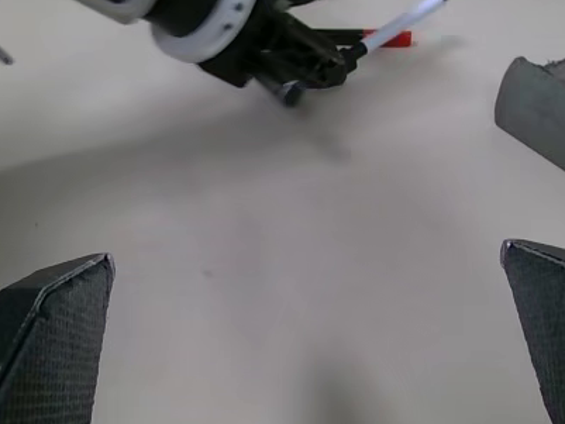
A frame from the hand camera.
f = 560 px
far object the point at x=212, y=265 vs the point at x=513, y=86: The point at x=513, y=86
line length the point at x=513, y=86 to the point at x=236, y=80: 14.2 cm
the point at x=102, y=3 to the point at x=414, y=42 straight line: 23.7 cm
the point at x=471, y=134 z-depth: 30.5 cm
